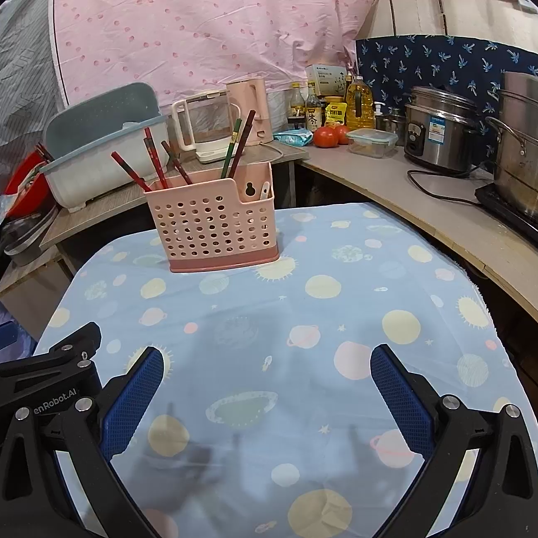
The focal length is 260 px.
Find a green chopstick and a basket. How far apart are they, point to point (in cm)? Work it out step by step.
Green chopstick: at (236, 126), depth ≈ 31.3 cm
Basket: at (214, 224), depth ≈ 35.6 cm
Difference across the image ≈ 14.1 cm
Depth difference = 35.6 − 31.3 = 4.3 cm
Distance = √(difference across the image² + depth difference²) = √(14.1² + 4.3²) = 14.7 cm
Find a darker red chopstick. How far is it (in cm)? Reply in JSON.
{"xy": [117, 157], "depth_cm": 27.6}
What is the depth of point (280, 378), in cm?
25.4
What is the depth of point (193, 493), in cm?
16.4
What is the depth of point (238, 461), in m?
0.190
